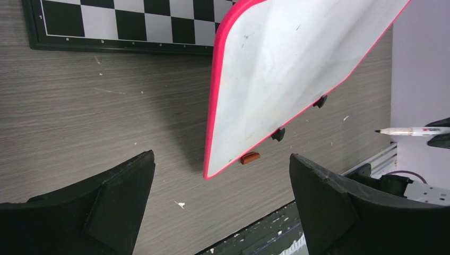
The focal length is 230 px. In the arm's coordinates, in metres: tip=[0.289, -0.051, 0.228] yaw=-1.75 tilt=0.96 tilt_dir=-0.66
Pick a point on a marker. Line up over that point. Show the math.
Marker: at (425, 131)
Spot straight below the gripper: (141, 133)
Gap right in the picture ≈ 0.227 m
Gap up in the picture ≈ 0.009 m
Picture right, in the arm's axes = (cos(yaw), sin(yaw)) = (cos(-1.75), sin(-1.75)) = (-0.178, -0.984)
Picture up, in the arm's axes = (-sin(yaw), cos(yaw)) = (0.984, -0.178)
Move = gap right × picture right + gap up × picture up = 0.227 × (-0.178, -0.984) + 0.009 × (0.984, -0.178) = (-0.032, -0.225) m
New position = tip + move = (0.289, -0.051) + (-0.032, -0.225) = (0.257, -0.276) m
Distance to move = √((-0.032)² + (-0.225)²) = 0.227 m
Already lined up (within 0.02 m)? 0.227 ≥ 0.02, so no
